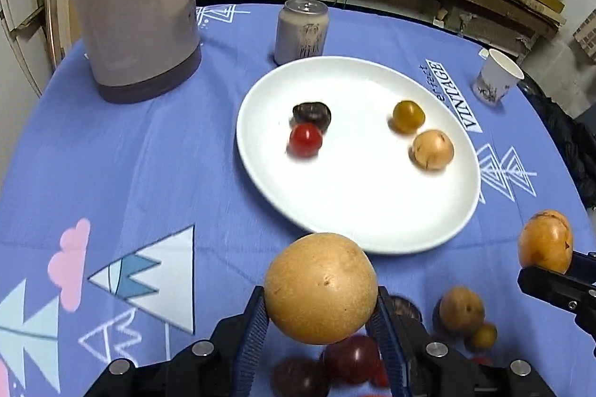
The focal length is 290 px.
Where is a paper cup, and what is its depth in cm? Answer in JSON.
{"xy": [497, 76], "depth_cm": 36.2}
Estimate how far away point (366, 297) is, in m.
0.104
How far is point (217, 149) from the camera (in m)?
0.271
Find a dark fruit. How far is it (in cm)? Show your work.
Pixel: (311, 115)
Edge pixels: (293, 107), (330, 120)
Apparent span = sqrt((330 - 293)^2 + (120 - 107)^2) = 39 px
True span: about 3.9 cm
Depth = focal length * true span / apparent span = 290 * 3.9 / 39 = 29.0 cm
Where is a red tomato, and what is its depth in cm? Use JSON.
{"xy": [306, 140], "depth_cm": 25.7}
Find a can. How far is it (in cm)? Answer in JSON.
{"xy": [302, 31], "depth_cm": 29.0}
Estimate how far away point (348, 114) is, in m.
0.316
